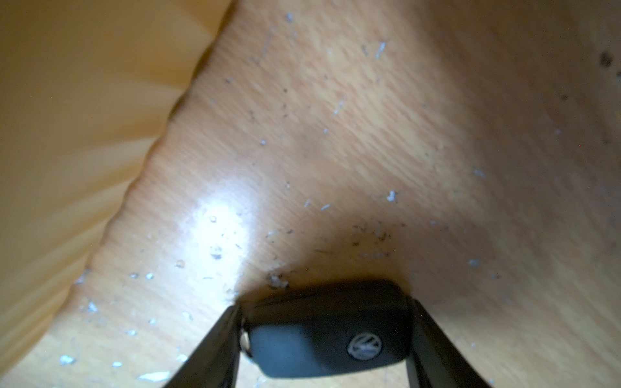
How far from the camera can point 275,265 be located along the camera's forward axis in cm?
8.9

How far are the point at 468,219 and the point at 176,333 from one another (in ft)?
0.438

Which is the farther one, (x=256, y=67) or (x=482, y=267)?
(x=482, y=267)

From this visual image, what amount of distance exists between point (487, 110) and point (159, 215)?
0.402ft

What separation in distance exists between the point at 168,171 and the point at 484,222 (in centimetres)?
12.0

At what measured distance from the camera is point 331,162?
7.8cm

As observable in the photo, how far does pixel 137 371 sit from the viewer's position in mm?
105

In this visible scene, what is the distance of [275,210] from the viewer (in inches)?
3.24

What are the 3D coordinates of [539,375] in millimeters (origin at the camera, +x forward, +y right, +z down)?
(109, 113, 86)

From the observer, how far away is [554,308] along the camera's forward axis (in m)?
0.097

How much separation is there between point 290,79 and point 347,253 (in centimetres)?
6.4

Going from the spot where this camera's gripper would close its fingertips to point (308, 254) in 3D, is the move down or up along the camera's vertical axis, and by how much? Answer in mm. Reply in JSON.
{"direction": "up", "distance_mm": 27}

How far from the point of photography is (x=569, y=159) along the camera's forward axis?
0.079 metres

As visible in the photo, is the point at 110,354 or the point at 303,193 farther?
the point at 110,354

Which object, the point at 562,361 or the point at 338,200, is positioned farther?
the point at 562,361

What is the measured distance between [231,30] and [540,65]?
0.323ft

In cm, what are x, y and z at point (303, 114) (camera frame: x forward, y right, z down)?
(7.3, -0.4, -2.4)

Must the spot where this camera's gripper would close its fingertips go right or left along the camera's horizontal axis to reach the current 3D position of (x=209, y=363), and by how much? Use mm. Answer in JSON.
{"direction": "left", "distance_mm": 31}

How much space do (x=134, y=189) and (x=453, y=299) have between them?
13.6cm

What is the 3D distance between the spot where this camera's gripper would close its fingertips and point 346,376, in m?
0.040

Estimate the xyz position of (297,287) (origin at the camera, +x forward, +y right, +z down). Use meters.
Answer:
(0.092, -0.007, 0.038)

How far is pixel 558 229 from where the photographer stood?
3.41 inches

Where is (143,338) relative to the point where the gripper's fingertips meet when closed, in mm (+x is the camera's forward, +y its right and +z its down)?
(4, -79, 12)

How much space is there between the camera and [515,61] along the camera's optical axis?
0.228ft

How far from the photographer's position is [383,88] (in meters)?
0.071
